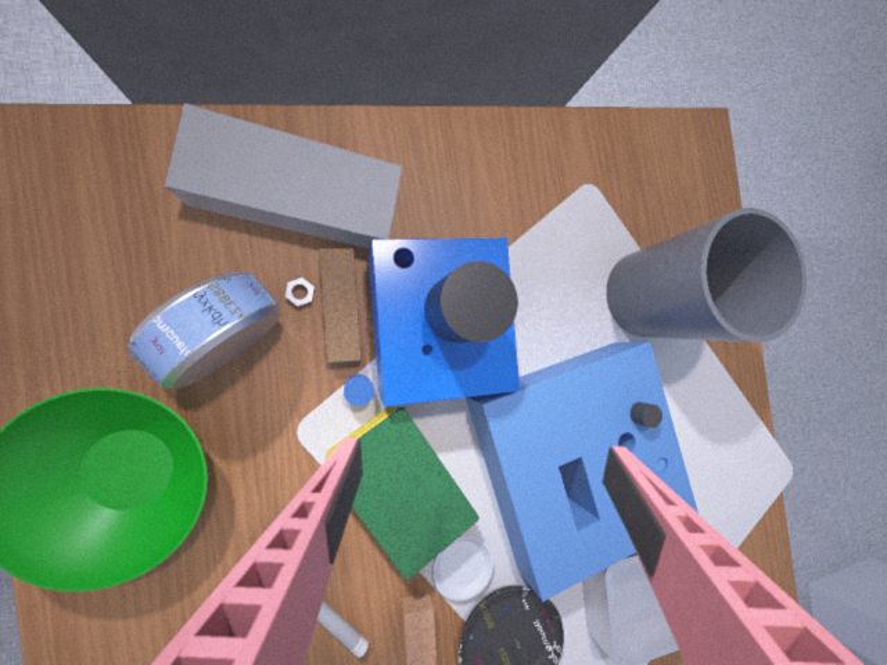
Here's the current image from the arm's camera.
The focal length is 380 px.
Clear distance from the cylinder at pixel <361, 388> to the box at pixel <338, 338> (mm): 12 millimeters
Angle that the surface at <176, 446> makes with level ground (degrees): 42 degrees
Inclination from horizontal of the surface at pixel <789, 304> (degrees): 86 degrees
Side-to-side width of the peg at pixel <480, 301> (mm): 49 millimeters
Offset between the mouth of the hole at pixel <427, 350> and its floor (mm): 10 millimeters
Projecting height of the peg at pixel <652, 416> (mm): 14 millimeters
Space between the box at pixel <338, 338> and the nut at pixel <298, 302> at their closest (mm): 6 millimeters
